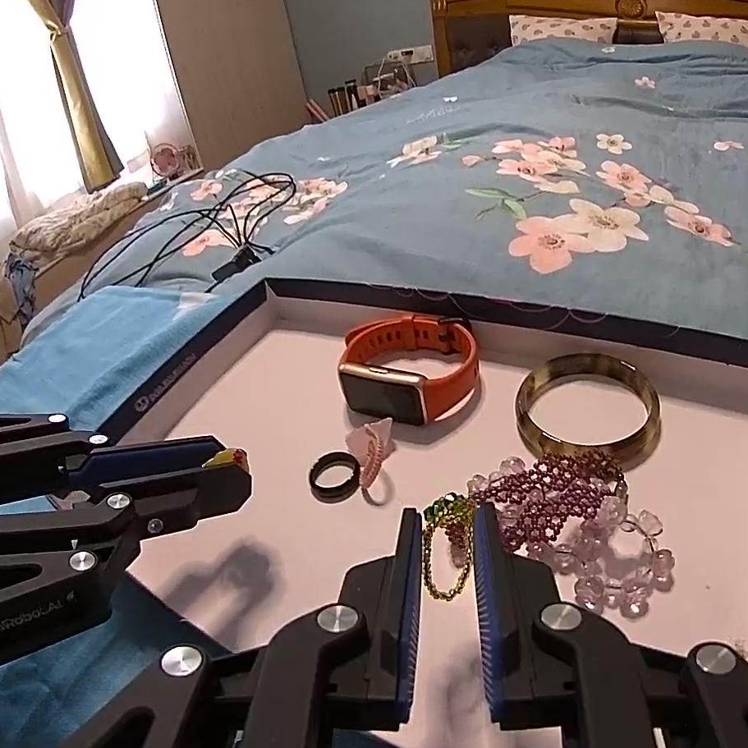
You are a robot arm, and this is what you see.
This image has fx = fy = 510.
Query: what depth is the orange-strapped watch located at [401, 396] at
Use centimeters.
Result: Approximately 21.3 centimeters
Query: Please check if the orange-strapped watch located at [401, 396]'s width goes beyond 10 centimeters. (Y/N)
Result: N
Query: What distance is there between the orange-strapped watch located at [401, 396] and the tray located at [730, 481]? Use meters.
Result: Approximately 0.140 meters
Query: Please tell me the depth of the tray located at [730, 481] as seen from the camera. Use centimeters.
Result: Approximately 17.4 centimeters
